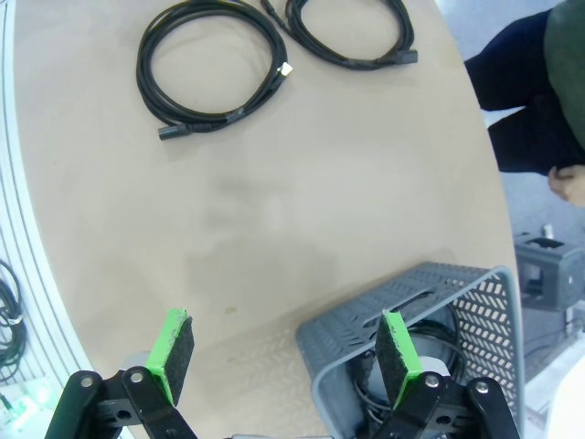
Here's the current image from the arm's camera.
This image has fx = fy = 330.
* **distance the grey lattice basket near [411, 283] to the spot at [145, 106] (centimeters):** 35.1
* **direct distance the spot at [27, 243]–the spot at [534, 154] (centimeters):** 93.8
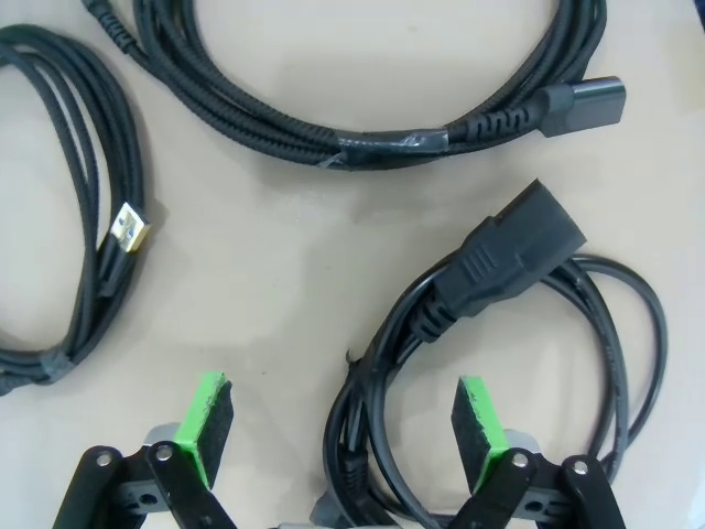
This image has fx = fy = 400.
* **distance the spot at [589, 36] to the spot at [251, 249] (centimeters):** 14.6
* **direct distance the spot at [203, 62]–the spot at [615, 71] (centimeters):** 15.1
